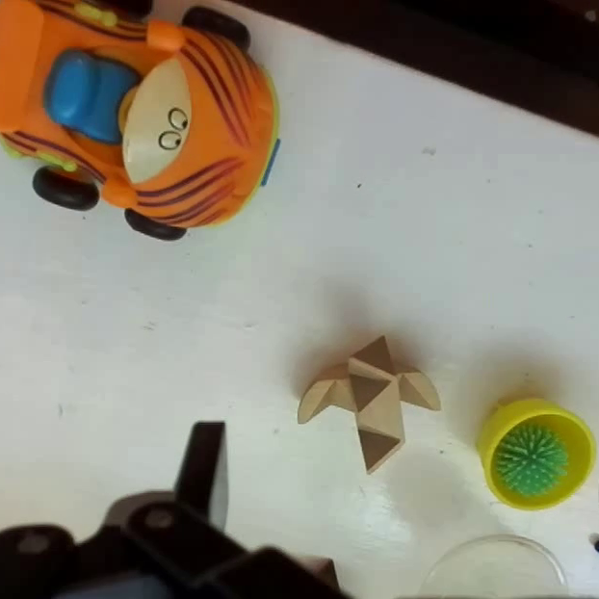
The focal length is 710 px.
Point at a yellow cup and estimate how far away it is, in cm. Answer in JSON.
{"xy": [494, 453], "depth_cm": 36.4}
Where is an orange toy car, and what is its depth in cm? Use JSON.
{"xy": [220, 116], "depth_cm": 27.1}
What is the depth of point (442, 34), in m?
1.03
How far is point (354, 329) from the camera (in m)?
0.36
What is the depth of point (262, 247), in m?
0.34
